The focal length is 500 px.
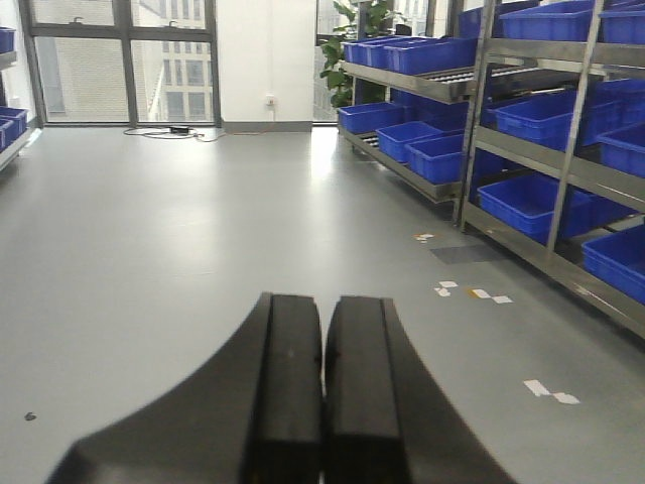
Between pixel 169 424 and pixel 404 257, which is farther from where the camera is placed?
pixel 404 257

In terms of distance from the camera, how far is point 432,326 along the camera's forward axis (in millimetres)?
1739

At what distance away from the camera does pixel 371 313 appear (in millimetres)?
104

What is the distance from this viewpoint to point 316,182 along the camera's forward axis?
3356 millimetres

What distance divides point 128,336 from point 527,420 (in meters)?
1.218

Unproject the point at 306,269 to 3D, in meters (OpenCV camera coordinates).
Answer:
(-0.030, 0.201, 2.112)

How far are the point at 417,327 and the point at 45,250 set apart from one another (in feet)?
5.375

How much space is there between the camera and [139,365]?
1499 mm

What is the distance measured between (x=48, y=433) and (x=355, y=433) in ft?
4.716

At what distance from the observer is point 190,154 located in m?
3.944

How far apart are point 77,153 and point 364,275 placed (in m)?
2.769

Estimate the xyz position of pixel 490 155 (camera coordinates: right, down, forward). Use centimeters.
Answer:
(92.3, -35.0, 262.4)

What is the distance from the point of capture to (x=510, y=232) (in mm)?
2185

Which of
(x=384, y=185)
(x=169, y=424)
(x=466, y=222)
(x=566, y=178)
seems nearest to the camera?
(x=169, y=424)

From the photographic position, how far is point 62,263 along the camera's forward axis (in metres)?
2.106

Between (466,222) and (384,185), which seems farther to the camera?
(384,185)

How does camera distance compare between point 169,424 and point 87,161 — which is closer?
point 169,424

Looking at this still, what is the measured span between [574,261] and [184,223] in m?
1.787

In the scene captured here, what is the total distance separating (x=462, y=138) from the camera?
2.915 m

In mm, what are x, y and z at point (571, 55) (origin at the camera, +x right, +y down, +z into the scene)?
(893, -578, 1744)

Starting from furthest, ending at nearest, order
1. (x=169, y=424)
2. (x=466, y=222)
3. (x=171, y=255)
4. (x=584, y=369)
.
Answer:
(x=466, y=222) → (x=171, y=255) → (x=584, y=369) → (x=169, y=424)

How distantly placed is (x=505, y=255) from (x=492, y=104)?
72.5 cm

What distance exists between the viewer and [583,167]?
175.7 centimetres
